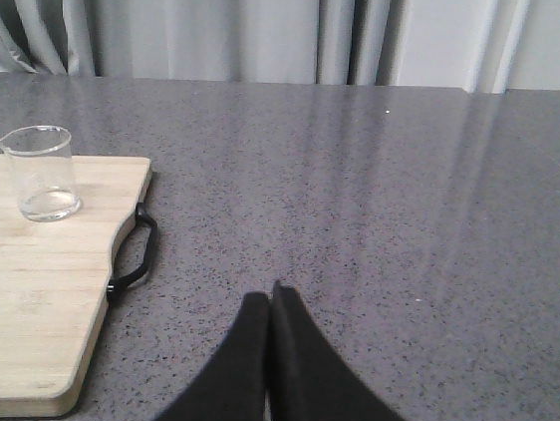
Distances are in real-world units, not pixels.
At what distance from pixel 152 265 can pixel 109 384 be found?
0.11m

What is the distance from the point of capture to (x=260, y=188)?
47.9cm

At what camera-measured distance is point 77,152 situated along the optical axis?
1.720 feet

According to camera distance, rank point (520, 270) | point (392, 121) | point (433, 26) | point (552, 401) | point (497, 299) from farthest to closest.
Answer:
point (433, 26) > point (392, 121) > point (520, 270) > point (497, 299) > point (552, 401)

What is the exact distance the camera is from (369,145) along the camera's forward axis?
58.4 centimetres

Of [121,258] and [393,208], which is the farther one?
[393,208]

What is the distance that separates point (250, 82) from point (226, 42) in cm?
7.4

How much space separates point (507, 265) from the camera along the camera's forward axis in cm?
39.4

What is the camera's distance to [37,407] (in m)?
0.25

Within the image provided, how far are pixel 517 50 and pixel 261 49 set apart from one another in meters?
0.40

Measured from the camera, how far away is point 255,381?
0.08 metres

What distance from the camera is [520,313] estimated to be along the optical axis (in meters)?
0.35

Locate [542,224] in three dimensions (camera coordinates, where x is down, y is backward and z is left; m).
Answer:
(0.013, -0.448, -0.237)

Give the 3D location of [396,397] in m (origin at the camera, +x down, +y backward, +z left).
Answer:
(0.105, -0.283, -0.066)

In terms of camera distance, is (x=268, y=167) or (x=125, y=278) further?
(x=268, y=167)

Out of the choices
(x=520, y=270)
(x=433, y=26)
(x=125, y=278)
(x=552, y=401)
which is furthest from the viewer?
(x=433, y=26)

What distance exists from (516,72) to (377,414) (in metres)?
0.85

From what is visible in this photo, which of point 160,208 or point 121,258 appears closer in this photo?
point 121,258

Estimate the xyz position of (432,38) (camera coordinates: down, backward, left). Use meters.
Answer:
(-0.265, -0.749, -0.235)

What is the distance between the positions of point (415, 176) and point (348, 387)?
469 millimetres

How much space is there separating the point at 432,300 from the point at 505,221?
147 millimetres

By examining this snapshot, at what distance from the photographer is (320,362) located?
8.2cm

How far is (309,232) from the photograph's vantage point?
1.368 feet
